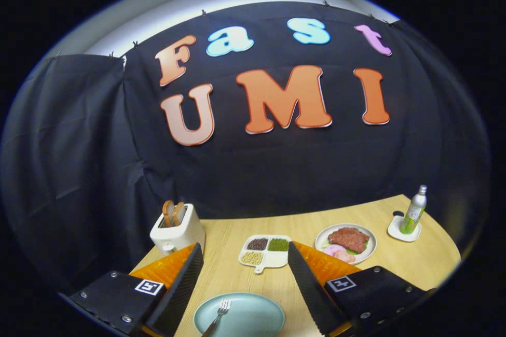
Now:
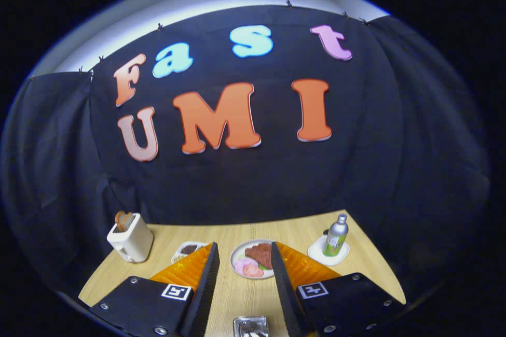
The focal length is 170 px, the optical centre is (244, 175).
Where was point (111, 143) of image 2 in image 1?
[149, 129]
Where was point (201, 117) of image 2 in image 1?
[270, 94]
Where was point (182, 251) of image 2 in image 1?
[248, 247]
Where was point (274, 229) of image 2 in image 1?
[345, 215]
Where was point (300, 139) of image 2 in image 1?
[365, 122]
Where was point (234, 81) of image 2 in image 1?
[301, 63]
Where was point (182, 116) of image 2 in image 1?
[248, 93]
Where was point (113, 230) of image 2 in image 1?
[159, 225]
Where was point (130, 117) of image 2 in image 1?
[179, 97]
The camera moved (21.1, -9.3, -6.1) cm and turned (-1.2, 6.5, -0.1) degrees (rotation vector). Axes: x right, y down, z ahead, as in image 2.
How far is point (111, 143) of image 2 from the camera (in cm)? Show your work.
In image 1: (149, 129)
Lens distortion: too large to triangulate
Depth by eye ≈ 79.4 cm
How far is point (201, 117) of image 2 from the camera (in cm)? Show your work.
In image 1: (270, 94)
Lens distortion: too large to triangulate
Depth by eye ≈ 67.1 cm
